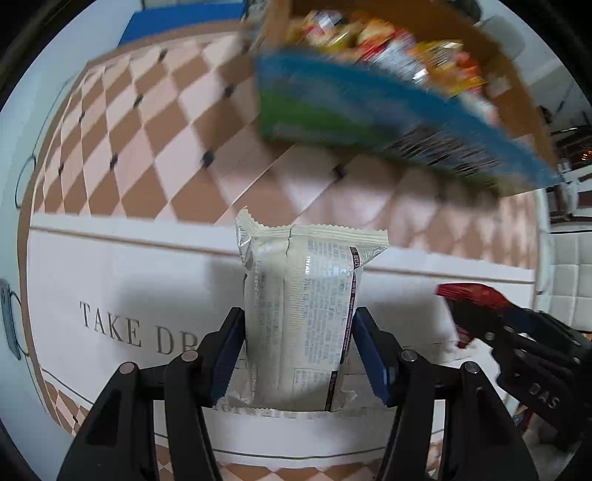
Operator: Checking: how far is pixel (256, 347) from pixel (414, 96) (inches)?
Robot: ~6.6 in
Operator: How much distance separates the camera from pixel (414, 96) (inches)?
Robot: I'd estimate 4.0 in.
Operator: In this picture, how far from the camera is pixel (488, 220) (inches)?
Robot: The depth is 8.0 in.
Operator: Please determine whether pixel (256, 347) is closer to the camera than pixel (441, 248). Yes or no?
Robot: Yes
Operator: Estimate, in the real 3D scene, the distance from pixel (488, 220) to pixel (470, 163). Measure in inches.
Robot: Approximately 3.4 in.
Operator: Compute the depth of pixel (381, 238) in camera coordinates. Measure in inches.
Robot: Close to 4.2 in.
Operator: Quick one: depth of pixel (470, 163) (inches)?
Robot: Maybe 6.6 in.
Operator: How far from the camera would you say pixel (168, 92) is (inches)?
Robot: 6.6 in, roughly.
